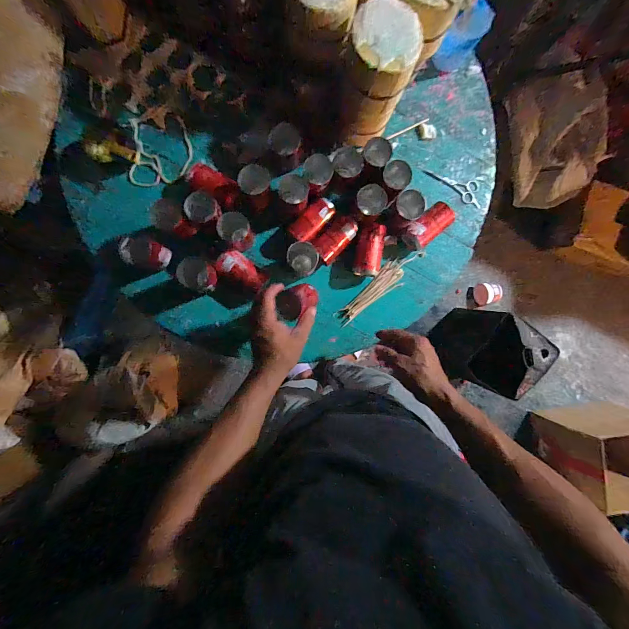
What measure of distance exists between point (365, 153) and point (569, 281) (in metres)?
1.391

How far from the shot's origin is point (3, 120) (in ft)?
1.656

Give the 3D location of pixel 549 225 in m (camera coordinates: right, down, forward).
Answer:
(1.027, -0.391, 1.412)

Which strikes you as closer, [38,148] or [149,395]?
[38,148]

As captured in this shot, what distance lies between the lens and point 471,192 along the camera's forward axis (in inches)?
26.86

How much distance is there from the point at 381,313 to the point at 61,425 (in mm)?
1101

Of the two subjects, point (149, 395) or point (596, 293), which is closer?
point (149, 395)

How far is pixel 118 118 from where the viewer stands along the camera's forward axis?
2.028 ft

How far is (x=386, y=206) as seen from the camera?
23.44 inches

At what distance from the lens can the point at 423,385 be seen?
1.558ft

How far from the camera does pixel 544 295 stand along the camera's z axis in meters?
1.509

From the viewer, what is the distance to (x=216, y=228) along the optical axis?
0.574 metres

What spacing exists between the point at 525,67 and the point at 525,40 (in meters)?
0.076

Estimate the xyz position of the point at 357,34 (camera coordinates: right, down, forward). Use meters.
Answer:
(0.061, -0.396, 0.458)

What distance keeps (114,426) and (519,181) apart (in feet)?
5.610

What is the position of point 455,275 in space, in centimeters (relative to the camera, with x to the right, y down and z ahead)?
(30.0, -8.2, 68.6)

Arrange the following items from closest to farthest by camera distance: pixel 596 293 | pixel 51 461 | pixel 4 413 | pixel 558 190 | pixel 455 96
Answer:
1. pixel 455 96
2. pixel 4 413
3. pixel 51 461
4. pixel 558 190
5. pixel 596 293

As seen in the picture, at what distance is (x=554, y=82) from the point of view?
1070mm

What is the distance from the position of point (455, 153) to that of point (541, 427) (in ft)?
4.355

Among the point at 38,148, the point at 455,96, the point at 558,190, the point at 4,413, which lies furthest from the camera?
the point at 558,190

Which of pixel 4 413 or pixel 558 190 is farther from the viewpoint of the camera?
pixel 558 190

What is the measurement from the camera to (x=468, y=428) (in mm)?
445

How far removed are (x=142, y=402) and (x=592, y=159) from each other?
1786 millimetres
